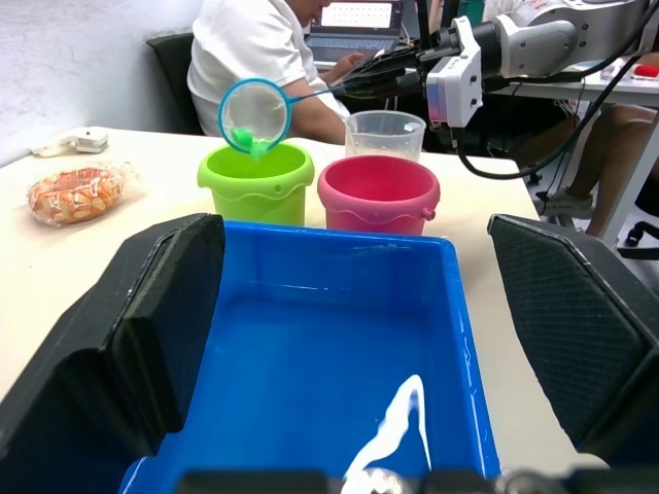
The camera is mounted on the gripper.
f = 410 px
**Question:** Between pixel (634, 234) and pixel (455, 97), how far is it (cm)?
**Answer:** That's roughly 162.7cm.

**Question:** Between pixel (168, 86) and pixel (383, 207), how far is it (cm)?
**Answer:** That's roughly 78.9cm.

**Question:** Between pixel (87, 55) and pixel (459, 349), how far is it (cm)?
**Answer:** That's roughly 83.4cm.

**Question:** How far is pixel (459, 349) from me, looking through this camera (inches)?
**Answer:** It's 7.9in away.

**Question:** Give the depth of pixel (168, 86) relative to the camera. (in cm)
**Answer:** Estimated at 90.3cm.

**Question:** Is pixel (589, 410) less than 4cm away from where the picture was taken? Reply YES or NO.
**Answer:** NO

